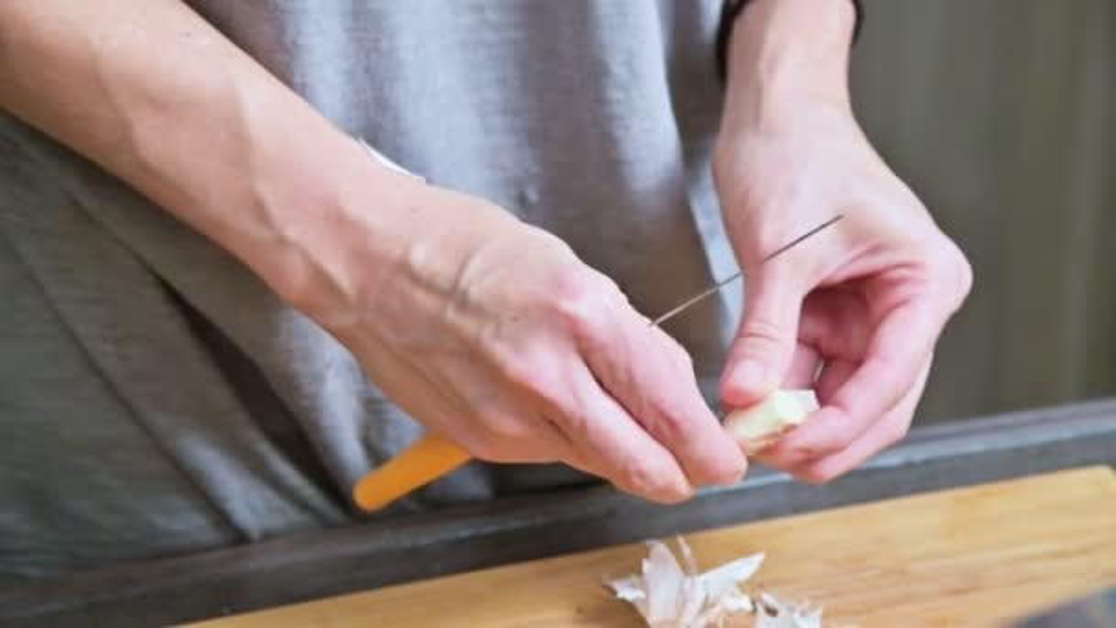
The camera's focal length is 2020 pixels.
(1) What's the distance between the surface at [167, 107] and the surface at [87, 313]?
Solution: 0.103 meters
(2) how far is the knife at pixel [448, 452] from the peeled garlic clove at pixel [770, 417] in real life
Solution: 0.105 meters
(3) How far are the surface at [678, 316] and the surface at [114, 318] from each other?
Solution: 0.206 meters
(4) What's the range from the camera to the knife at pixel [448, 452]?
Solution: 0.661 meters
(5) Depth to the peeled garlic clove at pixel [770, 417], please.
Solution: 0.653 meters
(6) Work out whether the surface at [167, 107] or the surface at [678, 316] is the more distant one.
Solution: the surface at [678, 316]
